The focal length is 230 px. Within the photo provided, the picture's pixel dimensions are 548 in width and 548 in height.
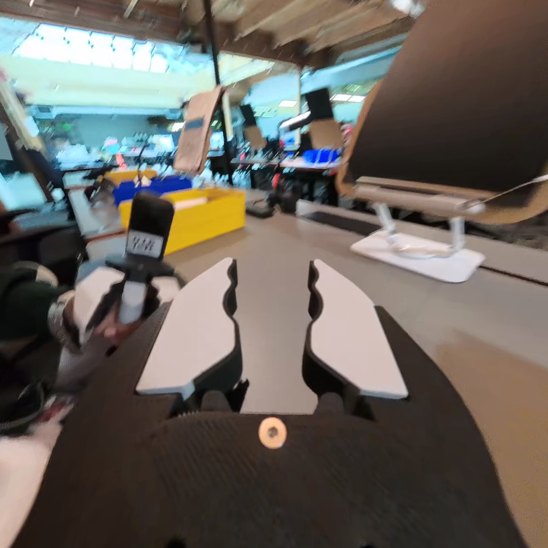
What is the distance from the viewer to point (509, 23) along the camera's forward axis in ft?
1.07

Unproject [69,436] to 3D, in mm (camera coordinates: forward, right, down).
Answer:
(52, -47, 37)

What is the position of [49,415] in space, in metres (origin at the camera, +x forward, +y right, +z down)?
(0.279, -0.273, 0.172)

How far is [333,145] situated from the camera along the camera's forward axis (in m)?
2.02

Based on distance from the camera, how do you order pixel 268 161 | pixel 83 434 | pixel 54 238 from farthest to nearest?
1. pixel 268 161
2. pixel 54 238
3. pixel 83 434

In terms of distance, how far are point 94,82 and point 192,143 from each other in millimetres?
5933

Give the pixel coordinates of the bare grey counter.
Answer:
[400,320]

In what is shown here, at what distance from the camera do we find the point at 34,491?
0.646ft

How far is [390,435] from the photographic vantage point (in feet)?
0.17

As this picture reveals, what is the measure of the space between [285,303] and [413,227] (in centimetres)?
49.7

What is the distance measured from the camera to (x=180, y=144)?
1355 millimetres

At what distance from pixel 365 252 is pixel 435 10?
0.45 m

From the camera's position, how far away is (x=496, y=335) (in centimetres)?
29.9

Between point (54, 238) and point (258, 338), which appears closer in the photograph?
point (258, 338)

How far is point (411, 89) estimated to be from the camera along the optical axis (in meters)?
0.41

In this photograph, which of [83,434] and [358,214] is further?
[358,214]

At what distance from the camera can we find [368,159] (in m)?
0.45

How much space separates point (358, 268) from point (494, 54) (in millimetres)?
364
